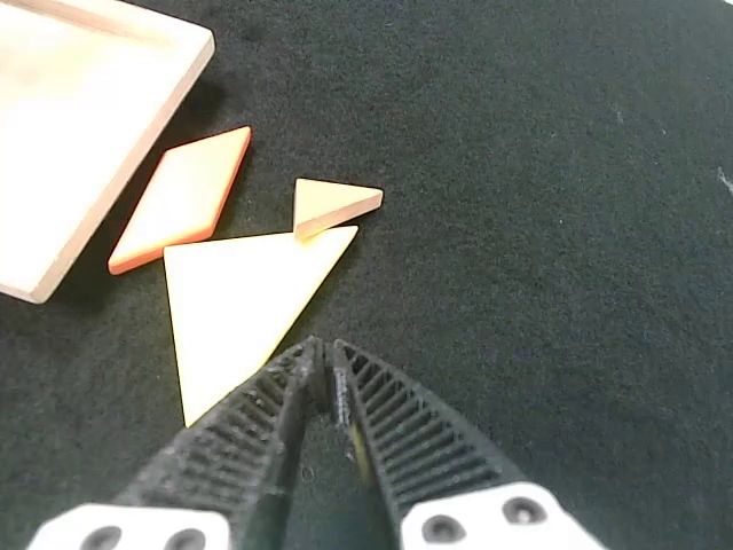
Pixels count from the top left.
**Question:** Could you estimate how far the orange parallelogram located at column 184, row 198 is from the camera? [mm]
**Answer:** 185

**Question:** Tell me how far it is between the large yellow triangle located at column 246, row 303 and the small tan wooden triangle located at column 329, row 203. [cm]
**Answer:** 4.9

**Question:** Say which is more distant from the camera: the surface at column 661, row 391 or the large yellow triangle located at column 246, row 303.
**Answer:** surface at column 661, row 391

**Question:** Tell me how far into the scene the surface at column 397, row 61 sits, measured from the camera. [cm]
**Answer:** 24.1

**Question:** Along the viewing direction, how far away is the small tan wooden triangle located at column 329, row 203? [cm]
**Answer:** 19.4

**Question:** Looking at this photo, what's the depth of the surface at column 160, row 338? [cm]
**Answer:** 16.6

